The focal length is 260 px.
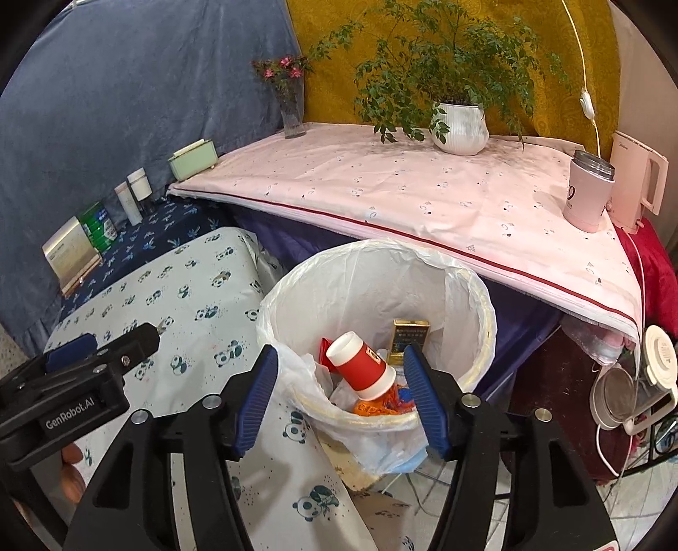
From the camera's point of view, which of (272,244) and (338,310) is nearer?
(338,310)

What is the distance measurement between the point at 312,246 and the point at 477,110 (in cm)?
58.8

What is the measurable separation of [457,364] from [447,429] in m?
0.259

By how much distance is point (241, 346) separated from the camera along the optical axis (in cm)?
27.2

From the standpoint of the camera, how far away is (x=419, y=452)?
9.70 inches

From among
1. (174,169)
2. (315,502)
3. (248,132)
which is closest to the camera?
(315,502)

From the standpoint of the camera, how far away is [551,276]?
231 mm

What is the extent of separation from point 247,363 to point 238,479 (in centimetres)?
12.3

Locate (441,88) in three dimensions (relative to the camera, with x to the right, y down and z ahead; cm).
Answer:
(26.9, -52.5, 51.9)

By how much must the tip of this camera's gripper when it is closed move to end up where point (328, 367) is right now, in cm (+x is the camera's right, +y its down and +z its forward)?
(-1.9, 8.5, 24.6)

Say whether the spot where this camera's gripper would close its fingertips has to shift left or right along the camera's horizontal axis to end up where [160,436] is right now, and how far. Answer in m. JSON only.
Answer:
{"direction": "left", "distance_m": 0.057}

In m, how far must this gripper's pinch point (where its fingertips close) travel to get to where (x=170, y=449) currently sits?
0.092

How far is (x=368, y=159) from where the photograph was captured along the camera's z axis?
59.1 centimetres

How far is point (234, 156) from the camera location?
92.9 centimetres

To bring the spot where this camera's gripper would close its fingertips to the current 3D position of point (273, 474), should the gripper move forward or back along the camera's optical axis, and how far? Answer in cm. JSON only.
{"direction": "forward", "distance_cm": 3.9}

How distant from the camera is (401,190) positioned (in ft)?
1.417

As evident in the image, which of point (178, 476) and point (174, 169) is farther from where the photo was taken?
point (174, 169)

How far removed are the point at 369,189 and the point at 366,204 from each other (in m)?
0.084

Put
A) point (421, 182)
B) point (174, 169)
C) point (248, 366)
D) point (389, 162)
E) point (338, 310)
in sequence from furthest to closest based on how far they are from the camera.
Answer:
point (174, 169) > point (389, 162) > point (421, 182) > point (338, 310) > point (248, 366)

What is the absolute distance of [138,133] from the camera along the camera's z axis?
68.5 cm

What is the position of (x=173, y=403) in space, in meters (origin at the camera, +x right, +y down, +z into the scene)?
(-0.184, 0.130, 0.225)

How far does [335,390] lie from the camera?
363 millimetres

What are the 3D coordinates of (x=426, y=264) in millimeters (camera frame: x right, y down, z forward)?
(113, -27, 331)

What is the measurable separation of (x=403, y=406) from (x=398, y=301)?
6.31 inches

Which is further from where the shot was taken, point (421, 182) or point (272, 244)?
point (272, 244)

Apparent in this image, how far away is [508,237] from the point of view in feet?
0.930

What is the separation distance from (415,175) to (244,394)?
511mm
